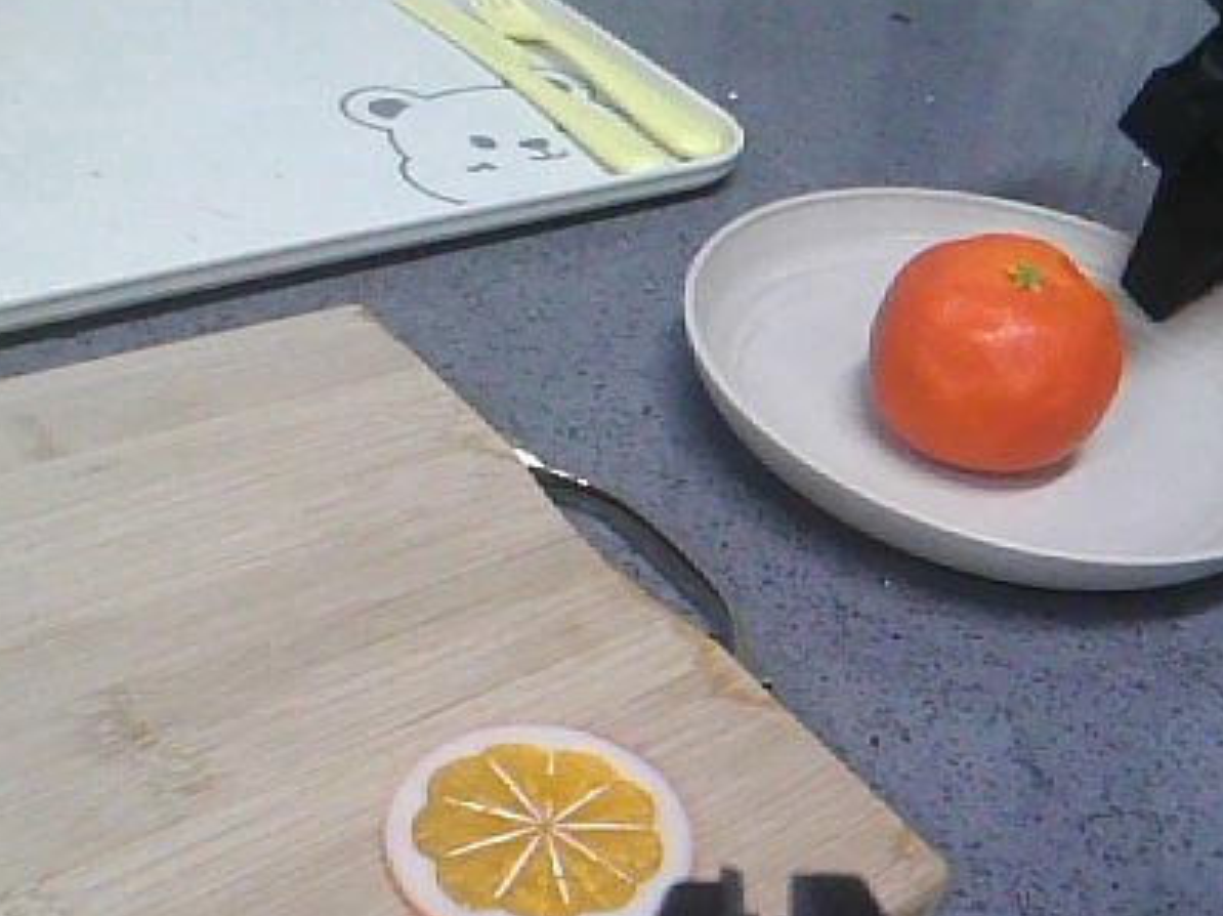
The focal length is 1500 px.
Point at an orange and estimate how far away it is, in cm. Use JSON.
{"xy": [997, 342], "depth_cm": 41.4}
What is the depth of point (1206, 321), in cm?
50.3
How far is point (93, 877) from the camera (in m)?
0.274
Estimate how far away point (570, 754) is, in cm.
31.2
